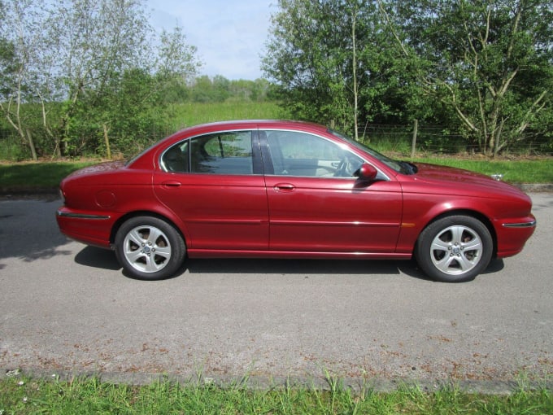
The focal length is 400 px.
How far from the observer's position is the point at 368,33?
1228 cm

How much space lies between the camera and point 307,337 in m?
3.05

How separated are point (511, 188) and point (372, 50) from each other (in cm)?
908

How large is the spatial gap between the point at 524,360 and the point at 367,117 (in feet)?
36.1

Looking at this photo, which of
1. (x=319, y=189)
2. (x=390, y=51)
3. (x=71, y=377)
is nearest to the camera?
(x=71, y=377)

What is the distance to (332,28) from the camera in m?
12.5

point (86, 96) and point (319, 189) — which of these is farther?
point (86, 96)

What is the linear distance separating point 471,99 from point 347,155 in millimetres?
9787

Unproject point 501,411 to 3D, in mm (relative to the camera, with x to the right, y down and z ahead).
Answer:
(1244, 1127, 2234)

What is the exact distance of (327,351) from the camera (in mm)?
2873

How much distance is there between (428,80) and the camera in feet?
40.2

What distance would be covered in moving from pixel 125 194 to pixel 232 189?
1.08 meters

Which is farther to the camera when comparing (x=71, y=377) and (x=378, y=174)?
(x=378, y=174)

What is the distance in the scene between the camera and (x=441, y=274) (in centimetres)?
400

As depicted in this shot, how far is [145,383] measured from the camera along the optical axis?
8.21 feet

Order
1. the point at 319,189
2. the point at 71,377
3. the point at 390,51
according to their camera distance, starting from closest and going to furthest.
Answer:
the point at 71,377
the point at 319,189
the point at 390,51

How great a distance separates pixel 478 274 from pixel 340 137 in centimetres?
201

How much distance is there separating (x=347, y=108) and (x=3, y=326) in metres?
11.2

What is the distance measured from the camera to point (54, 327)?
323cm

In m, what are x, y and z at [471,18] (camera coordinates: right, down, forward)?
(5.56, -5.39, 11.52)

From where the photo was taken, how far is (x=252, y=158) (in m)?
3.99

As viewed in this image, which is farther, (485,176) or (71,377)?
(485,176)

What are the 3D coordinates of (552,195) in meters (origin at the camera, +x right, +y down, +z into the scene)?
(5.41, -0.23, 7.92)
